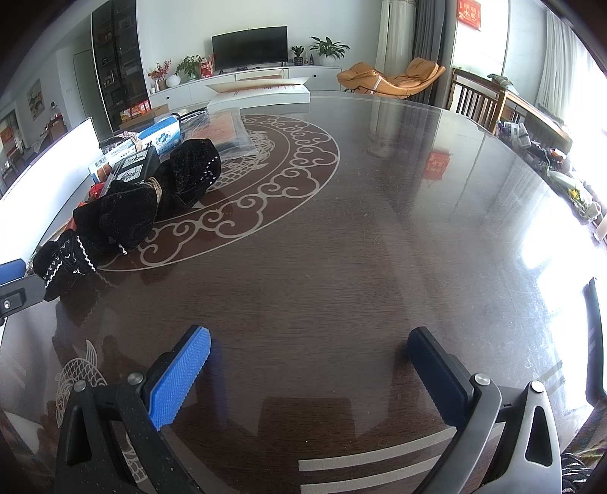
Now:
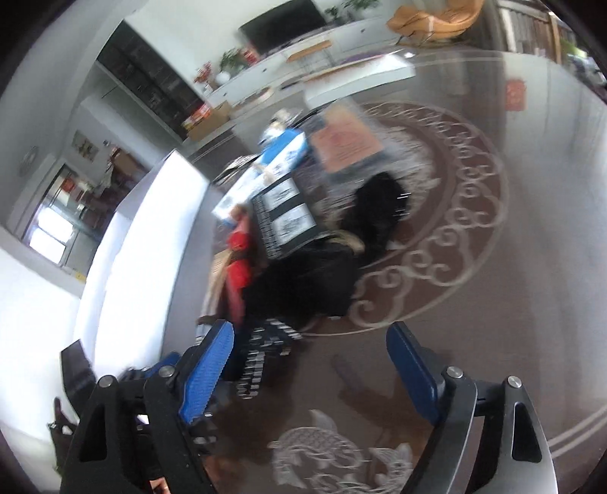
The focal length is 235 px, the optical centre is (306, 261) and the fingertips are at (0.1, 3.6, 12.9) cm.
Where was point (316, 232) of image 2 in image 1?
[139, 180]
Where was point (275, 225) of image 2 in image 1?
[118, 177]
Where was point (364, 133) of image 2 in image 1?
[228, 129]
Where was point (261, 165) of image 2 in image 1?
[137, 139]
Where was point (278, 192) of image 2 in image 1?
[136, 157]
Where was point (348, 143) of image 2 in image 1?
[212, 135]
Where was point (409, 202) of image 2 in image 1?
[230, 176]
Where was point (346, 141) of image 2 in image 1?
[212, 134]
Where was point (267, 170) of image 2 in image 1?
[139, 143]
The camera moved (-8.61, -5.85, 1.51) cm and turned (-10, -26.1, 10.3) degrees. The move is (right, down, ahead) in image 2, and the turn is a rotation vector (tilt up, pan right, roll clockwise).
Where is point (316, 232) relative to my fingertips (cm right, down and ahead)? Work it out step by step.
Same point in image 1: (139, 180)
Lens distortion: too large to triangulate
Depth ≈ 17.8 cm
Right of the camera = (x − centre x) × depth ÷ focal length = (316 − 306) × 17.8 ÷ 235 = 0.8 cm
Down from the camera = (y − centre y) × depth ÷ focal length = (232 − 261) × 17.8 ÷ 235 = -2.2 cm
Offset = (right, down, depth) − fingertips = (0.8, -2.2, 17.8) − (0.1, 3.6, 12.9) = (0.7, -5.8, 4.9) cm
Between the fingers? no
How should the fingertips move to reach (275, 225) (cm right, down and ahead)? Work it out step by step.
Same point in image 1: (118, 177)
Lens distortion: too large to triangulate
Depth ≈ 20.2 cm
Right of the camera = (x − centre x) × depth ÷ focal length = (275 − 306) × 20.2 ÷ 235 = -2.7 cm
Down from the camera = (y − centre y) × depth ÷ focal length = (225 − 261) × 20.2 ÷ 235 = -3.1 cm
Offset = (right, down, depth) − fingertips = (-2.7, -3.1, 20.2) − (0.1, 3.6, 12.9) = (-2.8, -6.7, 7.3) cm
Between the fingers? no
